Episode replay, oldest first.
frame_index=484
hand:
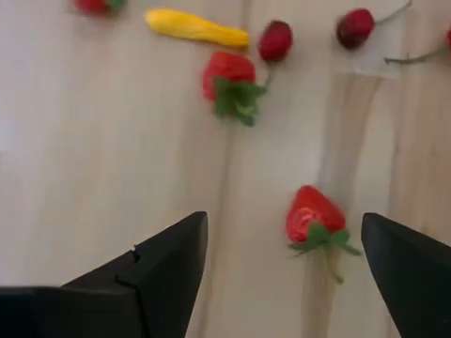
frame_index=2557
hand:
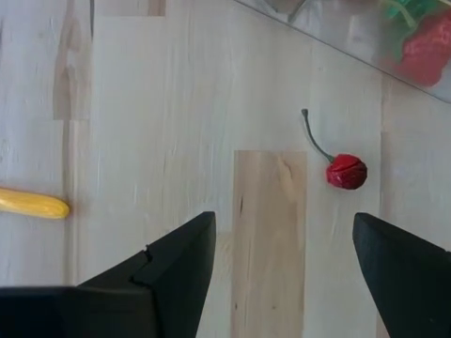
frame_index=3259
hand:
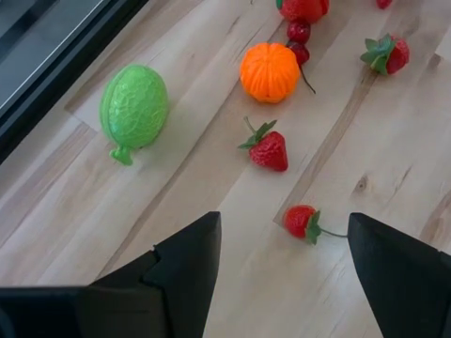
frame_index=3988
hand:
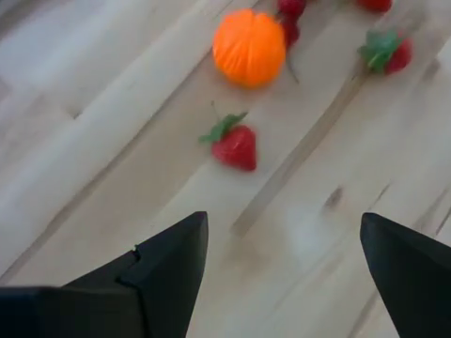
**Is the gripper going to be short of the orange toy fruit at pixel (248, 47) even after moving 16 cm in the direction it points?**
No.

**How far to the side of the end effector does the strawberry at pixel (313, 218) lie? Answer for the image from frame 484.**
1.8 cm to the right.

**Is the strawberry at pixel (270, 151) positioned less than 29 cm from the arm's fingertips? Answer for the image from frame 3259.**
Yes.

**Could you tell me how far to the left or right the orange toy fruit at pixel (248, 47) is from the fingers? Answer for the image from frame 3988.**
1.7 cm to the left.

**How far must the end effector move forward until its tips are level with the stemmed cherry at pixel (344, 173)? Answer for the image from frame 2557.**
Approximately 6.0 cm.

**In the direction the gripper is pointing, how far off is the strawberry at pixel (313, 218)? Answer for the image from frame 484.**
Approximately 4.1 cm.

